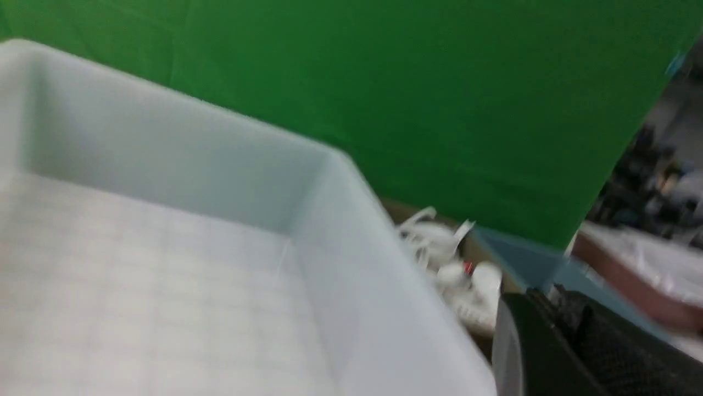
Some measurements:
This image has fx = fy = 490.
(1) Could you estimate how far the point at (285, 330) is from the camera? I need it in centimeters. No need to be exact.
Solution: About 52cm.
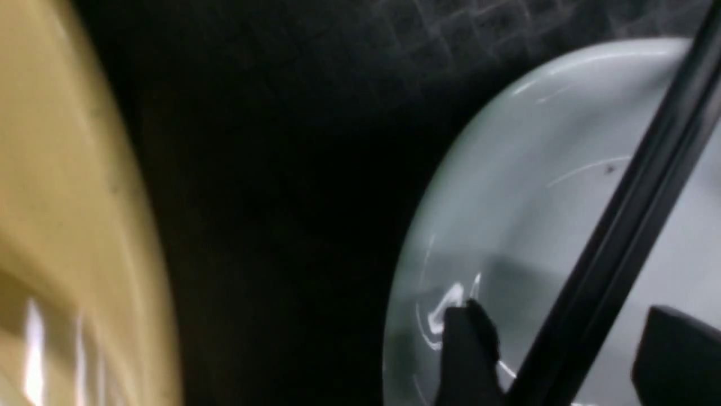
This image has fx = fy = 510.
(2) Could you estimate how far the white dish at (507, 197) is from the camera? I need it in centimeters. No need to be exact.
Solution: About 13cm.
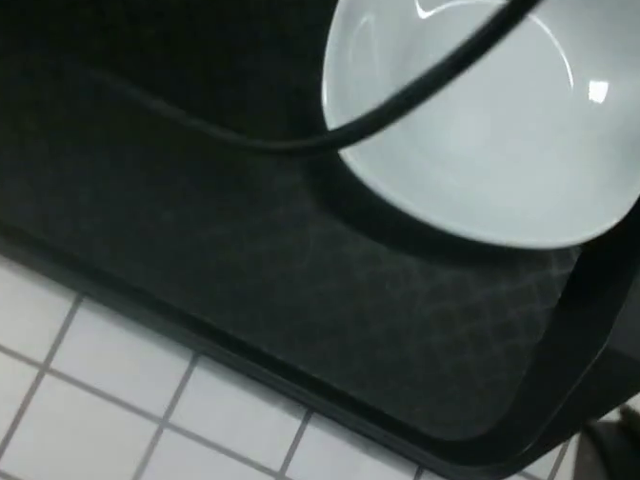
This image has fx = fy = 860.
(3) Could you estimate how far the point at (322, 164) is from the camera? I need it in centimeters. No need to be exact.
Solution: About 33cm.
